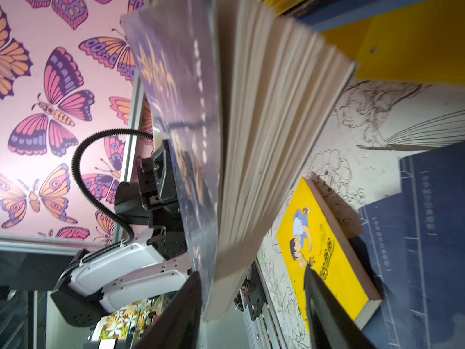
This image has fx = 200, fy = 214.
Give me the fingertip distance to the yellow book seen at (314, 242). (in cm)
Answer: 22.7 cm
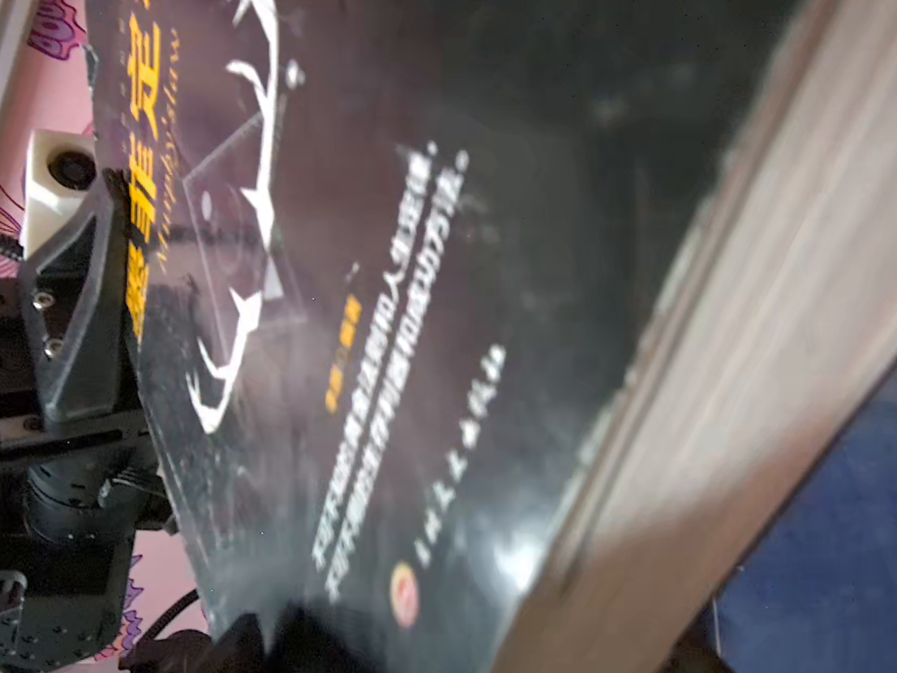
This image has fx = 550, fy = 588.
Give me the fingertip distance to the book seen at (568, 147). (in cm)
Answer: 8.3 cm
